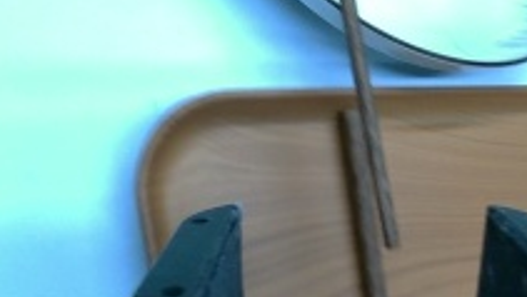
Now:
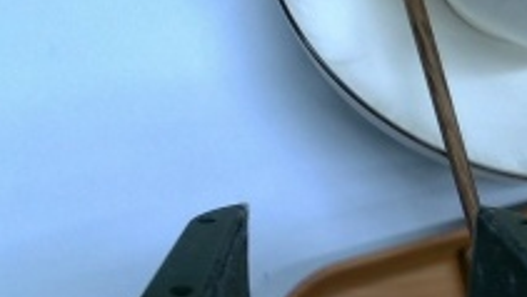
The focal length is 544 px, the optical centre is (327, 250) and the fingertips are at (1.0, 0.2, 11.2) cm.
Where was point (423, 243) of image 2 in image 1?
[303, 93]
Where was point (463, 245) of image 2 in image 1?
[343, 106]
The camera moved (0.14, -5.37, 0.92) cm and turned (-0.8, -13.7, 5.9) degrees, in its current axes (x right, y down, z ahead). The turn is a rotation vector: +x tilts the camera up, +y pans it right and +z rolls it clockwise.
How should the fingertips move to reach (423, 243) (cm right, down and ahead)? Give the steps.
In image 1: (303, 93)
Lens distortion: small
Without the rotation = (303, 93) rotated by (0.8, 13.7, -5.9) degrees = (417, 79)
Shift in y = 79 − 243 = -164 px
Pixels from centre = 79 − 250 = -171 px
Depth = (focal length × move down − pixels from centre × move ahead) ÷ shift = (544 × (-5.37) − (-171) × 0.92) ÷ (-164) = (-2921.28 − (-157.32)) ÷ (-164) = -2763.96 ÷ (-164) = 16.9 cm
Right of the camera = (x − centre x) × depth ÷ focal length = (423 − 327) × 16.9 ÷ 544 = 3.0 cm
Down from the camera = (y − centre y) × depth ÷ focal length = (243 − 250) × 16.9 ÷ 544 = -0.2 cm
From the fingertips = (right, down, depth) − fingertips = (3.0, -0.2, 16.9) − (1.0, 0.2, 11.2) = (2.0, -0.4, 5.7) cm
If I closed now, would that point be between the fingertips? no
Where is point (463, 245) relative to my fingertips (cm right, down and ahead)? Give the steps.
In image 1: (343, 106)
Lens distortion: small
Without the rotation = (343, 106) rotated by (0.8, 13.7, -5.9) degrees = (461, 85)
Shift in y = 85 − 245 = -160 px
Pixels from centre = 85 − 250 = -165 px
Depth = (focal length × move down − pixels from centre × move ahead) ÷ shift = (544 × (-5.37) − (-165) × 0.92) ÷ (-160) = (-2921.28 − (-151.8)) ÷ (-160) = -2769.48 ÷ (-160) = 17.3 cm
Right of the camera = (x − centre x) × depth ÷ focal length = (463 − 327) × 17.3 ÷ 544 = 4.3 cm
Down from the camera = (y − centre y) × depth ÷ focal length = (245 − 250) × 17.3 ÷ 544 = -0.2 cm
From the fingertips = (right, down, depth) − fingertips = (4.3, -0.2, 17.3) − (1.0, 0.2, 11.2) = (3.3, -0.4, 6.1) cm
If I closed now, would that point be between the fingertips? no
